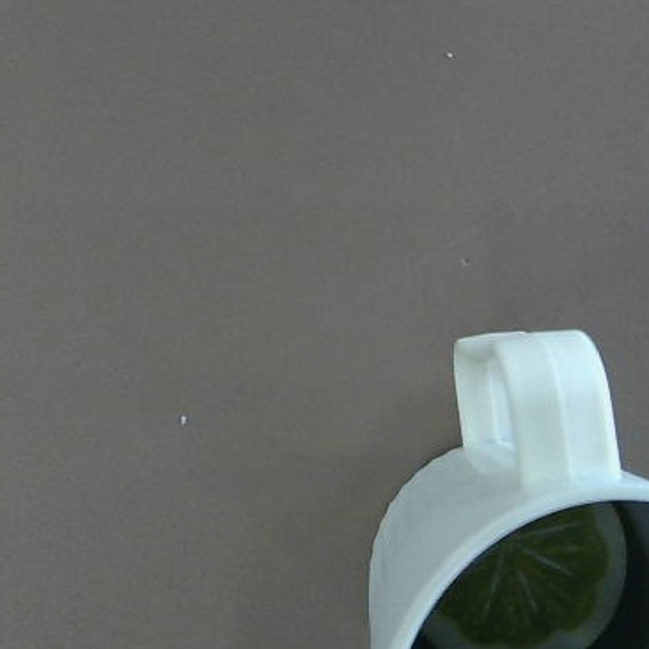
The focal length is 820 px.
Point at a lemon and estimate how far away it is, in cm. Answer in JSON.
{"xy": [531, 603], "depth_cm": 22.6}
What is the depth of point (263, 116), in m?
0.234
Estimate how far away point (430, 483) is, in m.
0.212
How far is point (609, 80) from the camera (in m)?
0.240
